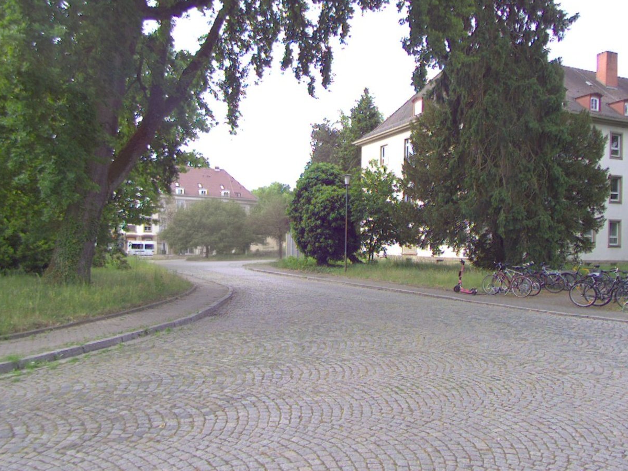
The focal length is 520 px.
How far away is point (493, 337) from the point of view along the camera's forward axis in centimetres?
881

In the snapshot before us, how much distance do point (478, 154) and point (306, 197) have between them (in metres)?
11.7

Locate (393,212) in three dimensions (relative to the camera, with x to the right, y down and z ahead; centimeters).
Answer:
(450, -124, 2977)

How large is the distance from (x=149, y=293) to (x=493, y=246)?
19.5 metres

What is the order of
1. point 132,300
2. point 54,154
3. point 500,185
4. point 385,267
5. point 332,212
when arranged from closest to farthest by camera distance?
point 54,154 → point 132,300 → point 500,185 → point 385,267 → point 332,212

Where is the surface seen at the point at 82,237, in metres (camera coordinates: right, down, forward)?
(-6.90, 0.07, 14.96)

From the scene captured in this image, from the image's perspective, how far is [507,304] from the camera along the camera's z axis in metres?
14.8

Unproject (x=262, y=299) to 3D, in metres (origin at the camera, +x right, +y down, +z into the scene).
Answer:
(-1.50, 1.77, 14.79)

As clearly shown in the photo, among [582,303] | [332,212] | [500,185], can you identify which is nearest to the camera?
[582,303]

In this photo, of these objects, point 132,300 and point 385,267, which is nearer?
point 132,300

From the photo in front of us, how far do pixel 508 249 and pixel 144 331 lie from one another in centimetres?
2009

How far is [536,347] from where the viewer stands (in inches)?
312

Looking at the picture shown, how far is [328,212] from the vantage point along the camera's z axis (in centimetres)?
3140

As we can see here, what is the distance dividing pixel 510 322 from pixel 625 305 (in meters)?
5.96

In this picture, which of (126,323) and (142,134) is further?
(142,134)

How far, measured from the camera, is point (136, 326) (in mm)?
9356

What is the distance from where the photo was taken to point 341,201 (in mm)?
31988

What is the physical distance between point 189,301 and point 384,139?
3851 cm

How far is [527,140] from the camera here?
2454 centimetres

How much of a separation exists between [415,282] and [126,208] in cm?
2703

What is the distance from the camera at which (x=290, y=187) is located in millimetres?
34388

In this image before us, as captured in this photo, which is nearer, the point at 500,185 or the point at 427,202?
the point at 500,185

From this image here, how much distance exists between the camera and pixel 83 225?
14.9 metres
